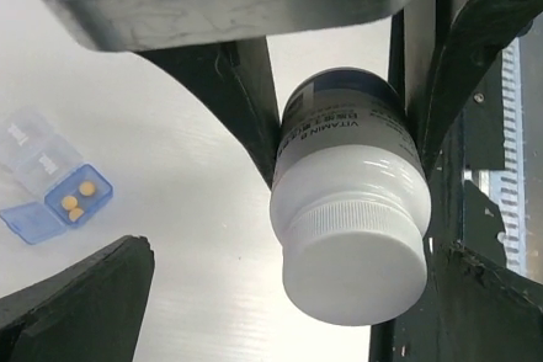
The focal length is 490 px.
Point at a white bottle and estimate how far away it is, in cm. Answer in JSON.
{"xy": [349, 192], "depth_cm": 13.0}
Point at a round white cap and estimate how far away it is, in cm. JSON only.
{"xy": [355, 267], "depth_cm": 12.6}
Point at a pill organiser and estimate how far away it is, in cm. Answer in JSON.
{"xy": [68, 187], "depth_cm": 33.2}
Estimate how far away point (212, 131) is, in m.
0.39
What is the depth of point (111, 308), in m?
0.12
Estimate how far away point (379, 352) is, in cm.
38.0
